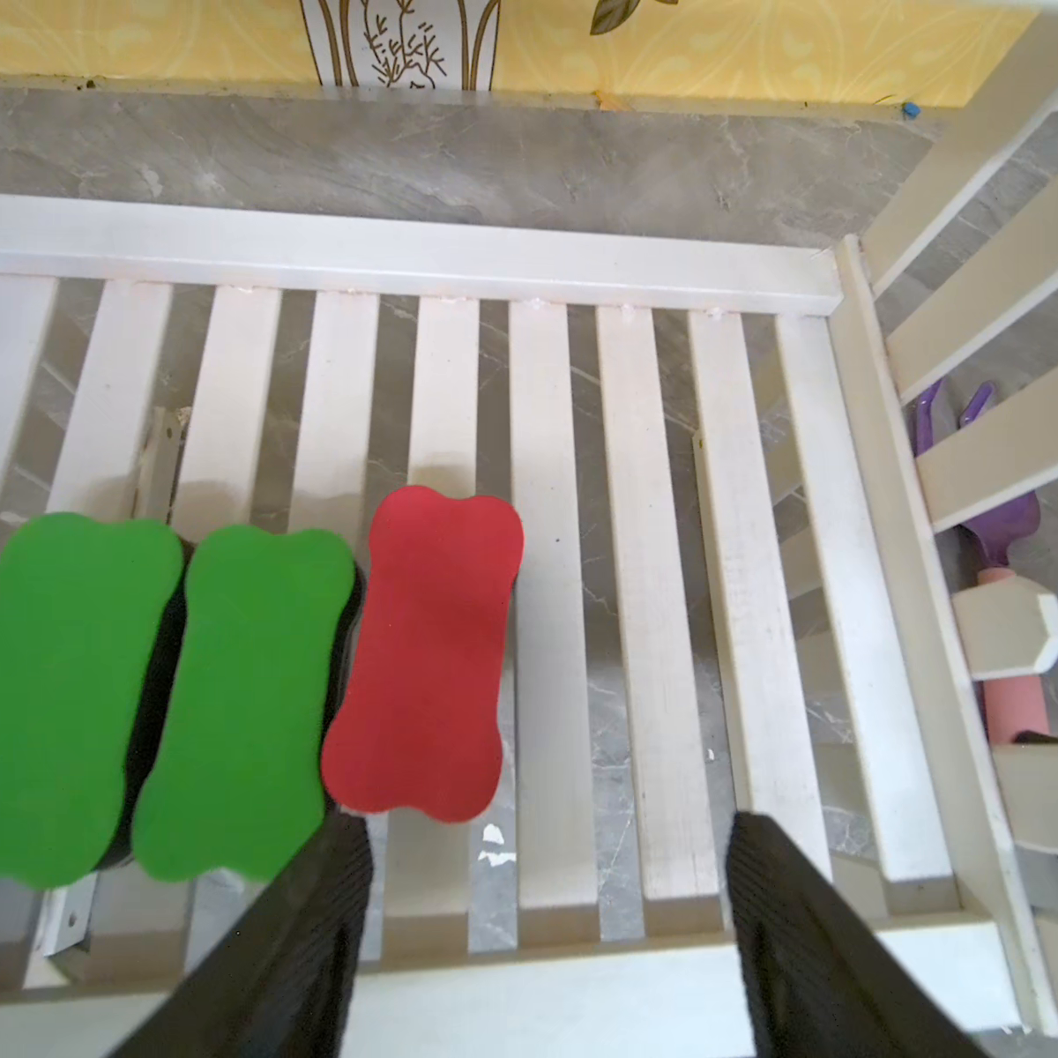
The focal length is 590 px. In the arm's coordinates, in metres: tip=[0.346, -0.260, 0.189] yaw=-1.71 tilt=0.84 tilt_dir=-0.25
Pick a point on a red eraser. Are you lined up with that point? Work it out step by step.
Red eraser: at (414, 733)
Where the gripper would land if it went straight down: (511, 816)
Offset right in the image ≈ -0.024 m
Offset up in the image ≈ 0.017 m
Image right, in the arm's axes = (cos(yaw), sin(yaw)) = (cos(-1.71), sin(-1.71)) = (-0.139, -0.990)
Image up, in the arm's axes = (-sin(yaw), cos(yaw)) = (0.990, -0.139)
Move = offset right × image right + offset up × image up = -0.024 × (-0.139, -0.990) + 0.017 × (0.990, -0.139) = (0.020, 0.021) m
Target = tip + move = (0.346, -0.260) + (0.020, 0.021) = (0.366, -0.239) m
Length of the move = √(0.020² + 0.021²) = 0.029 m
Lined up (within 0.02 m)? 0.029 ≥ 0.02, so no
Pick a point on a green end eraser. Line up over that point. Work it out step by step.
Green end eraser: at (232, 795)
Where the gripper would land if it went straight down: (511, 816)
Offset right in the image ≈ -0.059 m
Offset up in the image ≈ 0.006 m
Image right, in the arm's axes = (cos(yaw), sin(yaw)) = (cos(-1.71), sin(-1.71)) = (-0.139, -0.990)
Image up, in the arm's axes = (-sin(yaw), cos(yaw)) = (0.990, -0.139)
Move = offset right × image right + offset up × image up = -0.059 × (-0.139, -0.990) + 0.006 × (0.990, -0.139) = (0.014, 0.058) m
Target = tip + move = (0.346, -0.260) + (0.014, 0.058) = (0.360, -0.202) m
Length of the move = √(0.014² + 0.058²) = 0.060 m
Lined up to begin with (within 0.02 m)? 0.060 ≥ 0.02, so no
